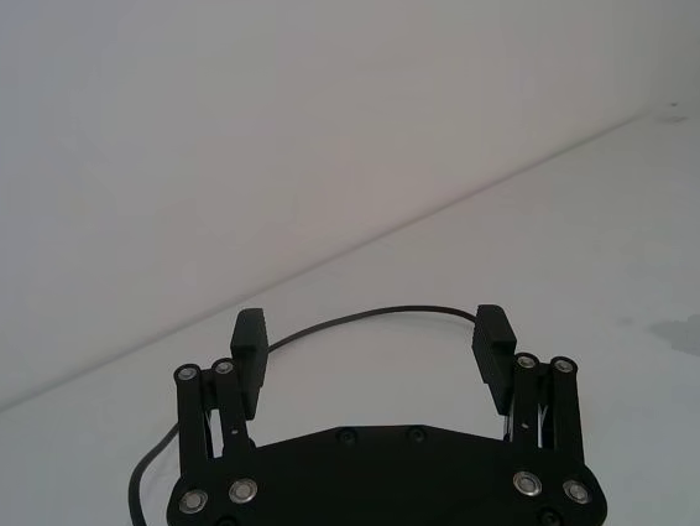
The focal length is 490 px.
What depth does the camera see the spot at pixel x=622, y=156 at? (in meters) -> Maybe 0.579 meters.
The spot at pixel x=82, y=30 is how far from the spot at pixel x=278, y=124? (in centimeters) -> I get 16.6 centimeters.
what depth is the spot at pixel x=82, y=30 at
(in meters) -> The spot at pixel x=82, y=30 sits about 0.359 meters away.
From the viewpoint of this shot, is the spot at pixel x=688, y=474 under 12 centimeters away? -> no
